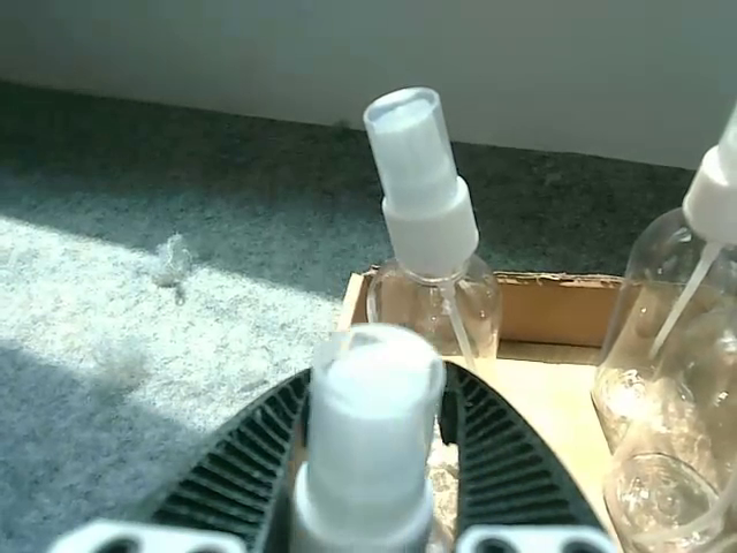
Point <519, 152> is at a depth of 14 inches.
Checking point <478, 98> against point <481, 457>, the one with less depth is point <481, 457>.
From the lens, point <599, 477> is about 8 inches away.
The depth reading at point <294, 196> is 13 inches.
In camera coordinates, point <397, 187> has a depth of 5 inches.
